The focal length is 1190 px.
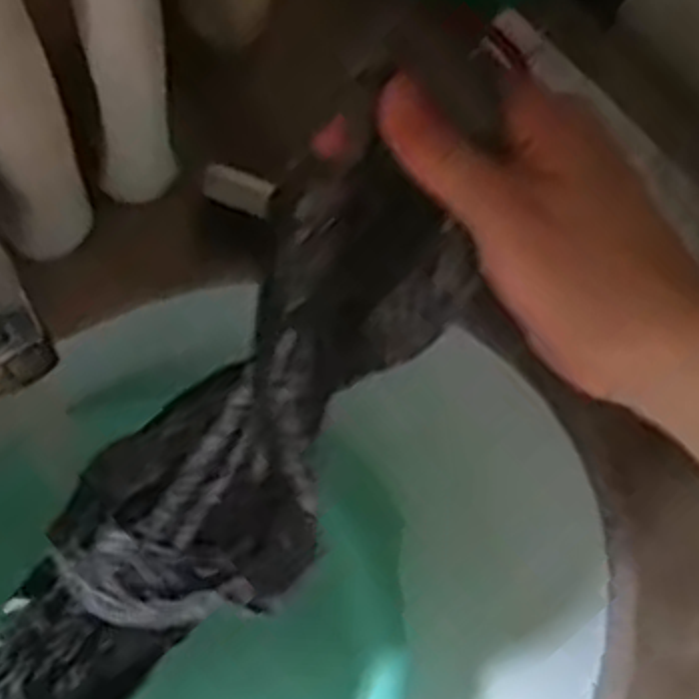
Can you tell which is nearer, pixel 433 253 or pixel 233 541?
pixel 433 253

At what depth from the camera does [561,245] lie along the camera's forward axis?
1.187 feet

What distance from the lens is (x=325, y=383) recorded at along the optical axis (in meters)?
0.420

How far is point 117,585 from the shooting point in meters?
0.472

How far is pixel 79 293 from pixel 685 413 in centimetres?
32.1

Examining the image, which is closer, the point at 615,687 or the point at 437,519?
the point at 615,687

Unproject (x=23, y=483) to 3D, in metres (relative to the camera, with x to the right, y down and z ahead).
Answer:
(-0.196, 0.081, 0.699)

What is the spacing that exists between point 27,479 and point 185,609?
10.11 inches

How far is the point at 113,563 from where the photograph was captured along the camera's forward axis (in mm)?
475

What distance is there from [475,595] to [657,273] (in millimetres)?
388

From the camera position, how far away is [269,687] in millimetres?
637

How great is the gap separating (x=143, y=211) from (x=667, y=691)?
1.120ft

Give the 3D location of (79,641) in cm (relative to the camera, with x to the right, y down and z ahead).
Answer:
(-11.2, 12.1, 48.0)

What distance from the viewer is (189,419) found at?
0.492 m

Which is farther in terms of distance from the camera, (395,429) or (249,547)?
(395,429)

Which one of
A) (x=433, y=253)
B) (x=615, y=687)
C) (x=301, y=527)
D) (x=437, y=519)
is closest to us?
(x=433, y=253)

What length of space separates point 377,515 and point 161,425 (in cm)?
18.3

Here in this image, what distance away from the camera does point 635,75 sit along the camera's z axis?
701mm

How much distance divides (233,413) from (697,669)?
274 millimetres

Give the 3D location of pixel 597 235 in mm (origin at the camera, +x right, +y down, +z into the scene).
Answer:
(73, -34, 362)

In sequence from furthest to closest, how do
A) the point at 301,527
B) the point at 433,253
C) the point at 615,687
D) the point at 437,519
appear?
1. the point at 437,519
2. the point at 615,687
3. the point at 301,527
4. the point at 433,253

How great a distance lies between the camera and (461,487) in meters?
0.734

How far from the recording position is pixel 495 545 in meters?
0.729
